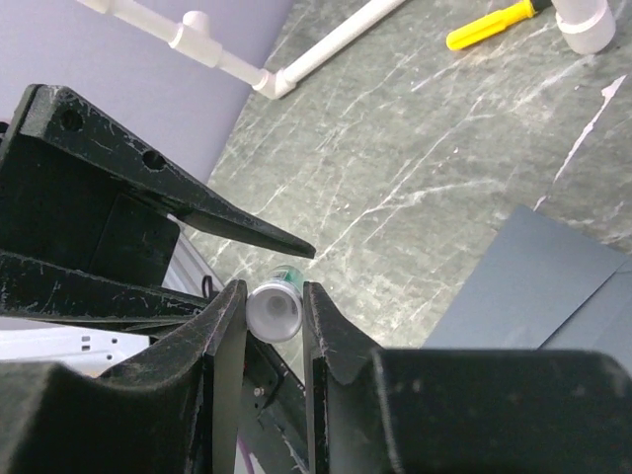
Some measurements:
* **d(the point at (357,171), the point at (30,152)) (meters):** 0.422
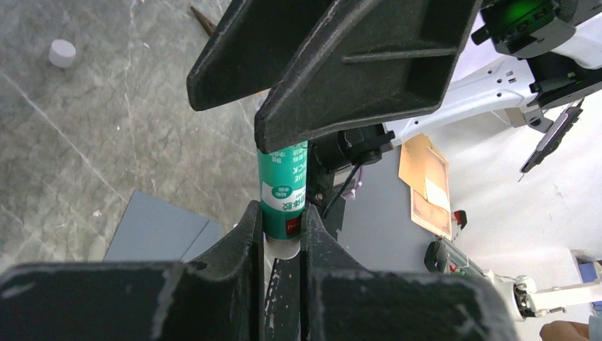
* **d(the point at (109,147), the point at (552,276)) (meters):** 2.495
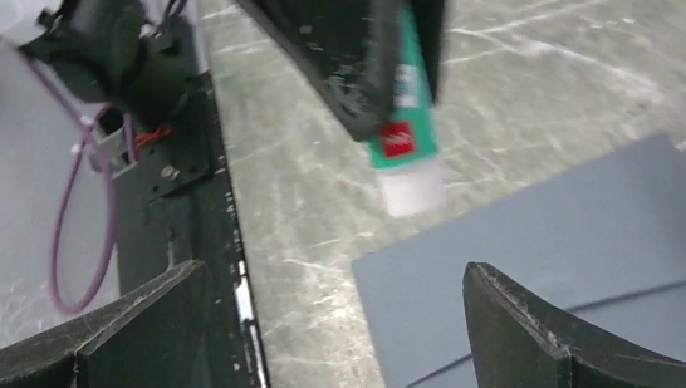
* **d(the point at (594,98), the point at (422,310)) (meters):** 0.183
